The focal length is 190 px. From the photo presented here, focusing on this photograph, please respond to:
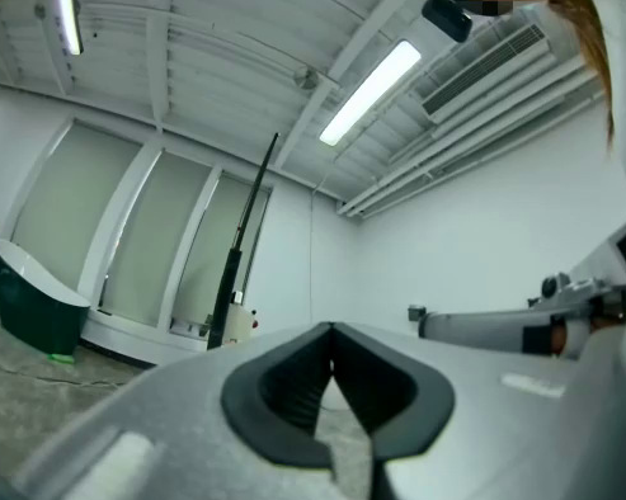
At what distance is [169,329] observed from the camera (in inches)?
64.83

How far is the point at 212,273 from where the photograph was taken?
1987 millimetres

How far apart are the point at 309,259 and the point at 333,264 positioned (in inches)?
13.89

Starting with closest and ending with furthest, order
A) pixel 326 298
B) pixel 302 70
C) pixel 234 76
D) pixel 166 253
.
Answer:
pixel 302 70 < pixel 234 76 < pixel 166 253 < pixel 326 298

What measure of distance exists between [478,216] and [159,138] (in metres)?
3.620

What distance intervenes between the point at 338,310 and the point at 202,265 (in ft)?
5.636

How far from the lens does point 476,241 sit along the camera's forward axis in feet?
4.443

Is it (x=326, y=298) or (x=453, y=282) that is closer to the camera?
(x=453, y=282)

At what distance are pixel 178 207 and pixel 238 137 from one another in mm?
1099

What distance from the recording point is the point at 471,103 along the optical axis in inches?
39.04

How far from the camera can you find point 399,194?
2.243m

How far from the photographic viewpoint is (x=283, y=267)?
7.473ft

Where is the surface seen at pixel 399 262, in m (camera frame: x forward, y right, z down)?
(2.082, 0.991, 0.151)

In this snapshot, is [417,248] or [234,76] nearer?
[234,76]

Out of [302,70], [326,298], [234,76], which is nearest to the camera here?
[302,70]

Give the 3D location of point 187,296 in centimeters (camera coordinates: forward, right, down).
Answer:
(181.3, -131.6, 50.6)

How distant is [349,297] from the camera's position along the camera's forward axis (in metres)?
2.557

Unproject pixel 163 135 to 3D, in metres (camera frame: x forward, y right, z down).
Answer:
(1.797, -1.901, -1.383)

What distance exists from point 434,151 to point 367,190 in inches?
35.42

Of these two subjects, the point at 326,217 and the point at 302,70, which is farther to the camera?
the point at 326,217

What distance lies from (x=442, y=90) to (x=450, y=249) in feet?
4.595

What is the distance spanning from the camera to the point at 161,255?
1777 mm

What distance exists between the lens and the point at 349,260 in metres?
2.691
